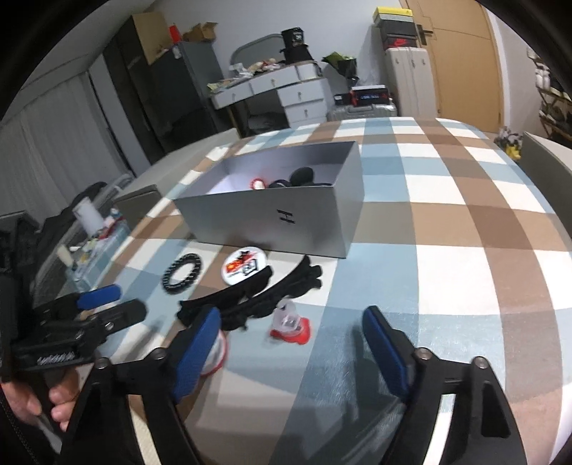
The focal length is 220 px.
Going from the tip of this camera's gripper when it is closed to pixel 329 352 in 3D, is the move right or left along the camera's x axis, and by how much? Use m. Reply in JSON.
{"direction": "right", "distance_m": 0.021}

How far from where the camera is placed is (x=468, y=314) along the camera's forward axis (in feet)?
0.342

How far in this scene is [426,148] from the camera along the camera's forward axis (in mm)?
281

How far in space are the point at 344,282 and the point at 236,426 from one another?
12.3 cm

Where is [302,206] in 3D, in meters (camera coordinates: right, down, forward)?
(0.007, -0.029, 0.150)

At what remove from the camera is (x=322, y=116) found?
1.459 metres

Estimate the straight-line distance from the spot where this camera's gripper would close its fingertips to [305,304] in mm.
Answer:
24

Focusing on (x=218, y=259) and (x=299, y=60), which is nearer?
(x=218, y=259)

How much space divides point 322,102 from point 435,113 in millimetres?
845

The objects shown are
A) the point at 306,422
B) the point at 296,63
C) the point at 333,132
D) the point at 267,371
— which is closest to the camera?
the point at 306,422

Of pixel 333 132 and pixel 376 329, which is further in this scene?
pixel 333 132

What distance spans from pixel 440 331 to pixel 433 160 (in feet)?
0.840

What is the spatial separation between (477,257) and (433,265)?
0.141ft

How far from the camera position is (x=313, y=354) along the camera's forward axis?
12.3cm

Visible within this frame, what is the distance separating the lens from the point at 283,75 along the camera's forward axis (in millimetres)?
1259

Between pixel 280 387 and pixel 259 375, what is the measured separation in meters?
0.016

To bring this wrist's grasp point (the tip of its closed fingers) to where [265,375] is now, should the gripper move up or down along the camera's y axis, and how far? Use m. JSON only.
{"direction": "down", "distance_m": 0.042}

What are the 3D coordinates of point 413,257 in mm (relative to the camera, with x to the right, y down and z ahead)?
(94, 6, 152)

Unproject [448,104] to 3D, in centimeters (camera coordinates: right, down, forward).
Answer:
(142.1, -130.9, 130.2)

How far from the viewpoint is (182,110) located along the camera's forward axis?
1626 mm

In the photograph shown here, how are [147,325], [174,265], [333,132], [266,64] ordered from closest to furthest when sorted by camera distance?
[147,325] → [174,265] → [333,132] → [266,64]

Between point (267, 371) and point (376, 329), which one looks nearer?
point (376, 329)

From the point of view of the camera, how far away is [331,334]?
0.130m

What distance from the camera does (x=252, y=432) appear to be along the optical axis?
0.303ft

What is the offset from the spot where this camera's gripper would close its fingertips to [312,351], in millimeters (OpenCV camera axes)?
(11, 26, -5)

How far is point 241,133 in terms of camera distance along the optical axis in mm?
1914

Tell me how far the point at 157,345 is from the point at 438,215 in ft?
0.929
